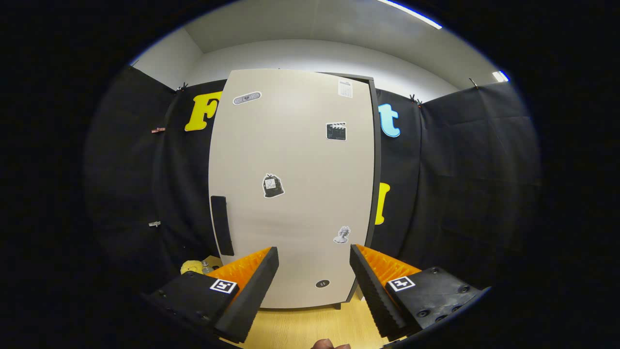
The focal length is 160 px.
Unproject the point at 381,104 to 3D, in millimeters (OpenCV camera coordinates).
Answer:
(437, -568, 852)

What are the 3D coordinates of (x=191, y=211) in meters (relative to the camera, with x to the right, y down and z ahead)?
(-0.682, 0.195, 0.673)

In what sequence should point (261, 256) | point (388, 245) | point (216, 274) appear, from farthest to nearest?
1. point (388, 245)
2. point (261, 256)
3. point (216, 274)

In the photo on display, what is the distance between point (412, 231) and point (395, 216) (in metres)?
0.214

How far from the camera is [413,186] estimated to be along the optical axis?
0.899 meters

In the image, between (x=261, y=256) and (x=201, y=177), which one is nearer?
(x=261, y=256)

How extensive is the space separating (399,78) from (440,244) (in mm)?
1355

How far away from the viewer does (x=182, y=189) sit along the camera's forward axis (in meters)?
0.648

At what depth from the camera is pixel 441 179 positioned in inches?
28.79

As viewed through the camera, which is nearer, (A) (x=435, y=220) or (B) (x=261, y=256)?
(B) (x=261, y=256)

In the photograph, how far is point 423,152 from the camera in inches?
34.34

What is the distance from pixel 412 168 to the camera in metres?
0.891

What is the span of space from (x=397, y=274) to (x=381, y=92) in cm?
114.2

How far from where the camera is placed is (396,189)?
0.893m

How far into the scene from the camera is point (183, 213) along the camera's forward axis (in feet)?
2.150

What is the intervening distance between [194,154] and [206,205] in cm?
31.6

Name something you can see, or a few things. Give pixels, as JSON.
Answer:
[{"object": "wooden floor", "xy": [300, 327]}]

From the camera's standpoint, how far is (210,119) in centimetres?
65.1
